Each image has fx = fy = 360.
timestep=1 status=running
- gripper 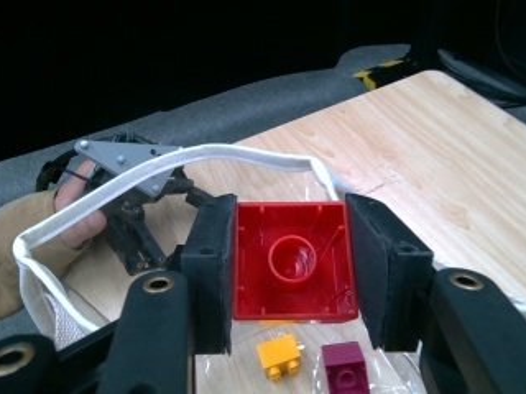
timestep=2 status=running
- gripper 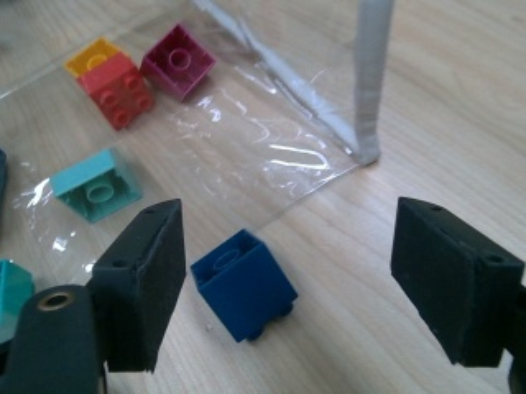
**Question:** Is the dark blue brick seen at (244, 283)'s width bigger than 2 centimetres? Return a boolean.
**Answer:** true

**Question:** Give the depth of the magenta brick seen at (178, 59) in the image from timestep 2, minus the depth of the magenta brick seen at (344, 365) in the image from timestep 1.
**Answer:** -6.0 centimetres

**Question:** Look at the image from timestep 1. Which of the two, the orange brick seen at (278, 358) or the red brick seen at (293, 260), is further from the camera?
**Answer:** the orange brick

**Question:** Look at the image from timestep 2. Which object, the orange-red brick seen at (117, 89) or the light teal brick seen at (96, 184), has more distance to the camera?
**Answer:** the orange-red brick

